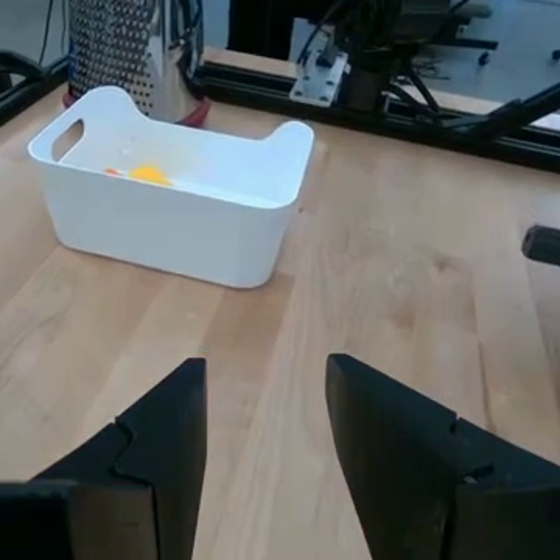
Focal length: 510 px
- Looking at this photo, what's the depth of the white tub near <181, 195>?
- 334 millimetres
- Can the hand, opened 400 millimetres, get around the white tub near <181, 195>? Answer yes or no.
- yes
